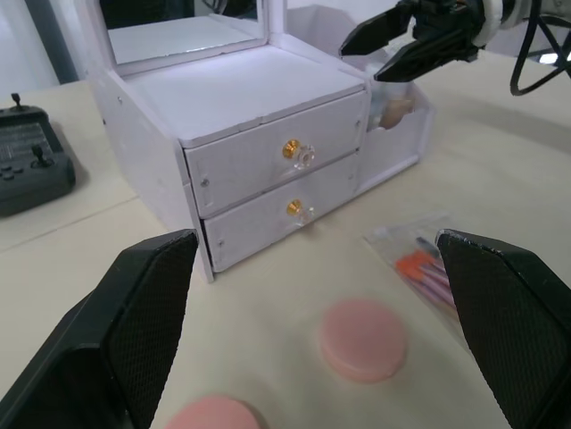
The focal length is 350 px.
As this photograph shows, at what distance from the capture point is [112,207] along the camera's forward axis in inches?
13.71

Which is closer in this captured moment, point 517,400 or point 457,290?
point 517,400

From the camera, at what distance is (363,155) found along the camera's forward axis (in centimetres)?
32.5

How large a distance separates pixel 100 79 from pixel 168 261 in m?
0.265

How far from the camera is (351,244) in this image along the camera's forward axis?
0.305 metres

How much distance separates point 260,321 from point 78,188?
10.26 inches

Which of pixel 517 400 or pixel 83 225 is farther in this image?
pixel 83 225

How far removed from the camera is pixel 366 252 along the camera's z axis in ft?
0.978

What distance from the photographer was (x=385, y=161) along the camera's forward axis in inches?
13.94

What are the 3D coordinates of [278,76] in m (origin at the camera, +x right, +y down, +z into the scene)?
(-0.005, -0.109, 0.282)

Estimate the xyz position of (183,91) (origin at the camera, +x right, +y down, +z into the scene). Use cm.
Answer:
(-7.6, -8.9, 25.9)

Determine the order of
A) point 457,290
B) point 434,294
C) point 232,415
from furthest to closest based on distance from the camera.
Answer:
1. point 434,294
2. point 232,415
3. point 457,290

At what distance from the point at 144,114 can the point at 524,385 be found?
0.224 metres

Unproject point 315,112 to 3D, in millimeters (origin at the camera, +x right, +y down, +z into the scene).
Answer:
(21, -71, 248)

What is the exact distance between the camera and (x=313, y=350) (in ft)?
0.751

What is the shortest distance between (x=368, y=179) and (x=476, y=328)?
0.280 m

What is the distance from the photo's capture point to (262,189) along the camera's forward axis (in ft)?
0.831

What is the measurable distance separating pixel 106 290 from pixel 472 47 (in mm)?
323

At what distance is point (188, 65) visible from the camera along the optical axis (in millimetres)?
313

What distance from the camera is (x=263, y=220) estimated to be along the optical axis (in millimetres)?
269

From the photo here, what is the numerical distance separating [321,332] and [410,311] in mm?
73

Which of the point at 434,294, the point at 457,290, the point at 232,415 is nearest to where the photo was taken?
the point at 457,290
